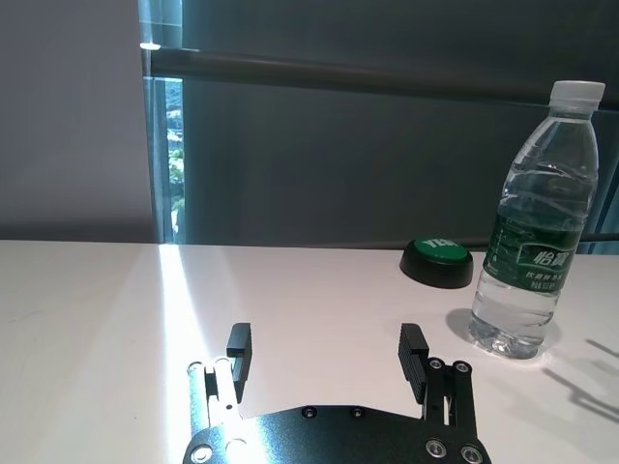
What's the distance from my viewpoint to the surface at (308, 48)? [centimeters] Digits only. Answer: 87.0
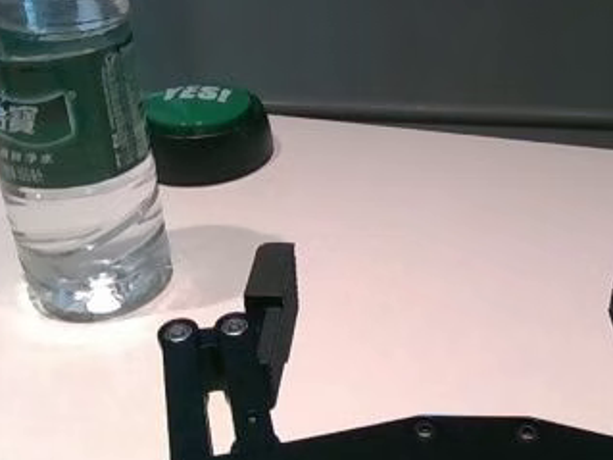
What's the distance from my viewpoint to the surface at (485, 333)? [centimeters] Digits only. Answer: 32.5
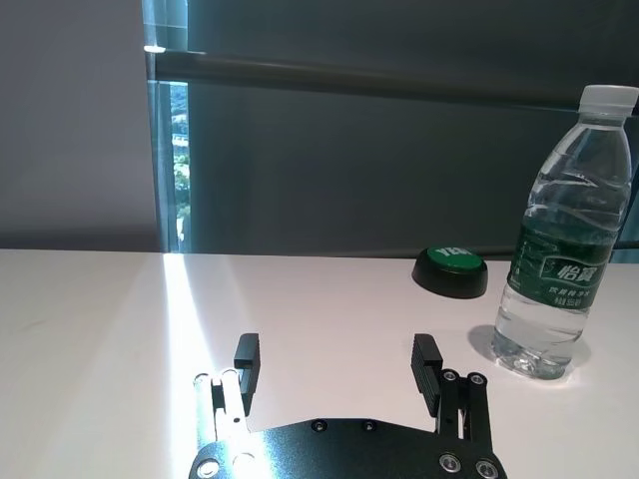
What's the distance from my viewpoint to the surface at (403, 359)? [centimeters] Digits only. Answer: 33.2
